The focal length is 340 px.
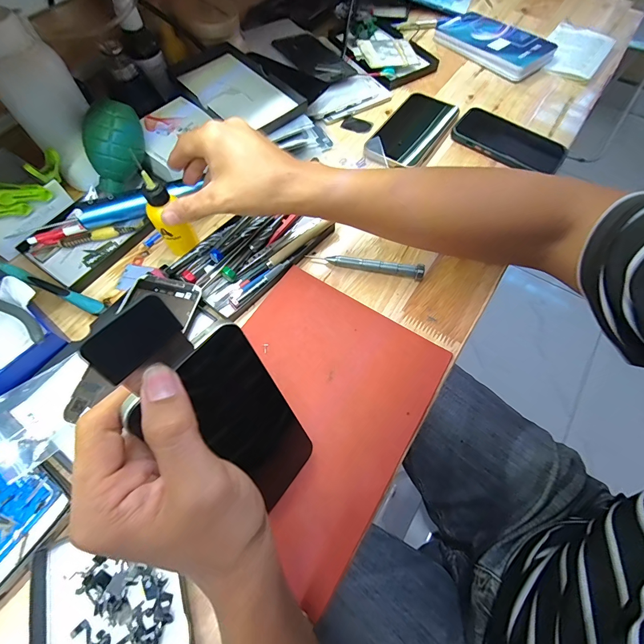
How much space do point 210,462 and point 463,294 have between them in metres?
0.317

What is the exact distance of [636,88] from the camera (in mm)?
1653

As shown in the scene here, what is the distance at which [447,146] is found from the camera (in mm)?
497

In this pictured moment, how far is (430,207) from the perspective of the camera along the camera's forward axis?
0.967 feet

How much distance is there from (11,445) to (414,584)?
42.2cm

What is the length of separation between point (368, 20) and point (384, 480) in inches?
28.40

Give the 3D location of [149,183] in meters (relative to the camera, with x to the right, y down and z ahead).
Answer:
(-0.161, -0.129, 0.320)

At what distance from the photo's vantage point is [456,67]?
1.908ft

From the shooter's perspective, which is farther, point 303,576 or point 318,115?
point 318,115

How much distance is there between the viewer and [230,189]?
0.294 m

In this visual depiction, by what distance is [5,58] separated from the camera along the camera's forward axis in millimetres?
326

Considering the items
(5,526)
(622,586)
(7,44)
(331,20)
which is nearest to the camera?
(622,586)

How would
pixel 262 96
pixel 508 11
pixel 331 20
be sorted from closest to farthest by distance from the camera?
pixel 262 96 < pixel 331 20 < pixel 508 11

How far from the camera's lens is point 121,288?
38.4 cm

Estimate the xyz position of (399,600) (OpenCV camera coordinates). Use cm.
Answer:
(8.3, 29.8, 36.6)

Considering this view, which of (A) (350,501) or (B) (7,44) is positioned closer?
(A) (350,501)

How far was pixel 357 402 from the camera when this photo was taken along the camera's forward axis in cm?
31.6

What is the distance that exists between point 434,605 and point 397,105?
2.194 feet

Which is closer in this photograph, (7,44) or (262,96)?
(7,44)

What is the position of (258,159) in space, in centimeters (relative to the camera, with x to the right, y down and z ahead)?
(-5.4, -13.8, 29.2)

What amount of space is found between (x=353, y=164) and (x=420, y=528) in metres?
0.558

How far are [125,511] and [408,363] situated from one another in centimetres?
25.8

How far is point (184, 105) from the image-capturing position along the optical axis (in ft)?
1.502
